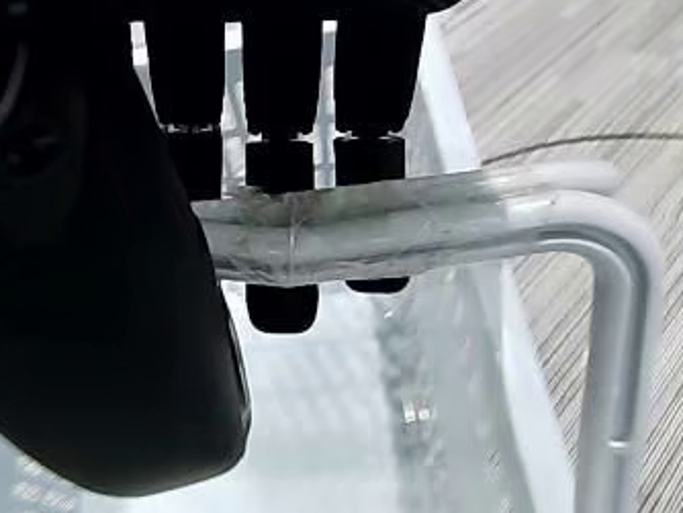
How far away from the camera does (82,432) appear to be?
0.075 m

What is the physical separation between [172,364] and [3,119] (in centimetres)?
3.7

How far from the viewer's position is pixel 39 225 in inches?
2.20

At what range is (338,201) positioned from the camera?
0.098 metres

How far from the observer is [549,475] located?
19.2 centimetres

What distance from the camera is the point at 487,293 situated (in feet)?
0.732

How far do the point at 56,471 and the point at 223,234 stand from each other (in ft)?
0.132

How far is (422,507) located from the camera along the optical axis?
35.9cm

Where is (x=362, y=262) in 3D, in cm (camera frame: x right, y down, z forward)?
(0.3, 0.1, 9.9)

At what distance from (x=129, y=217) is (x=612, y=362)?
0.323 feet

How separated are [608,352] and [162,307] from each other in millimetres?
89

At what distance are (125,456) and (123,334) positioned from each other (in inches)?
0.84

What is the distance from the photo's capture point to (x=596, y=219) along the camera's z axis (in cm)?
10.3

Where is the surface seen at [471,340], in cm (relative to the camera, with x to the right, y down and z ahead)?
(4.5, 2.9, 23.5)

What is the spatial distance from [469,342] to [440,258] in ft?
0.472

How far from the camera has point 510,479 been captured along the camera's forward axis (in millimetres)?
208

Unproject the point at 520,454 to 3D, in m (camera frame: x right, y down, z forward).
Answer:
(0.051, 0.058, 0.198)

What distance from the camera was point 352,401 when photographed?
0.405 metres
